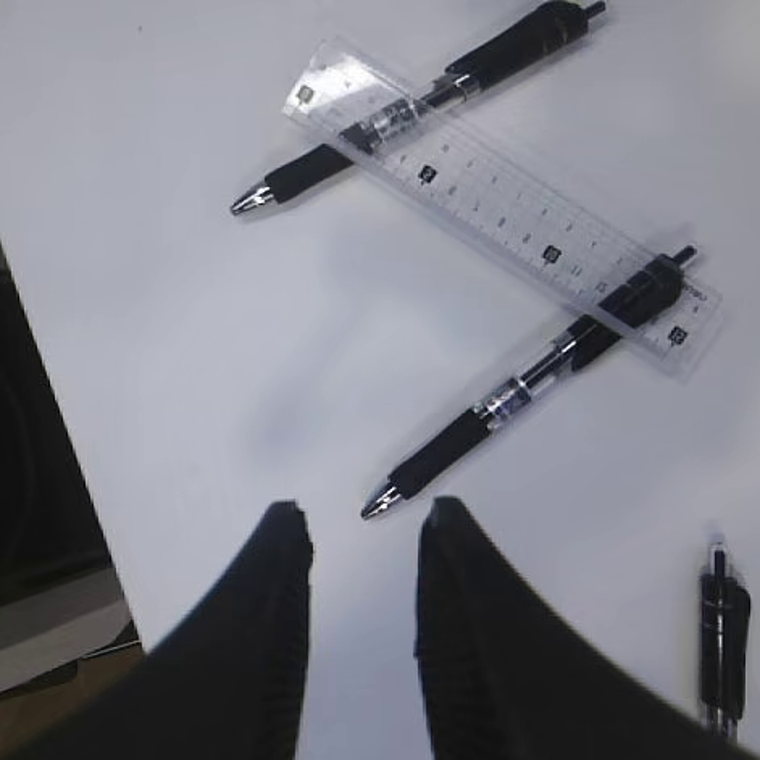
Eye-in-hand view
left/right + up/down from the gripper's centerline to the pen at (288, 181)
Roughly is fine.
=> Translate 21 millimeters left and 14 millimeters up.
Would the hand remain short of the pen at (288, 181) following a 100 millimeters forward move along its axis?
=> yes
